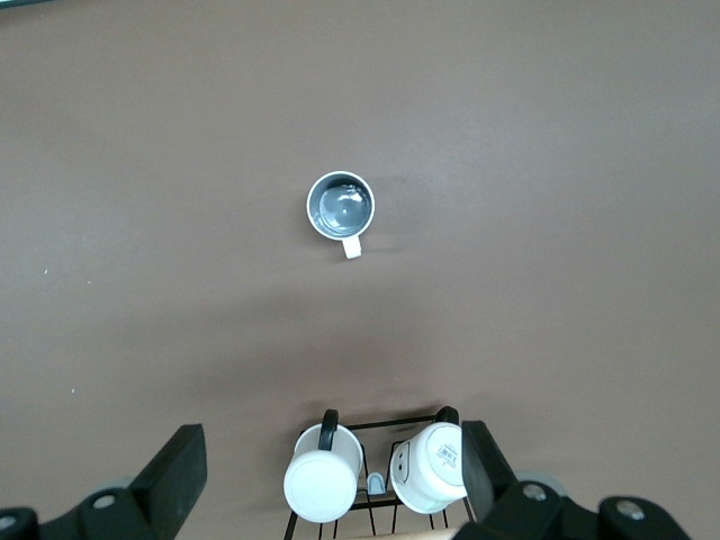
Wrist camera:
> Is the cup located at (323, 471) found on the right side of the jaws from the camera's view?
nope
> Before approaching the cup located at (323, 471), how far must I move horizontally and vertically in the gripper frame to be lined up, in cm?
left 3.1 and down 20.7
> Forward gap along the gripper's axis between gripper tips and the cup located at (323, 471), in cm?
31.2
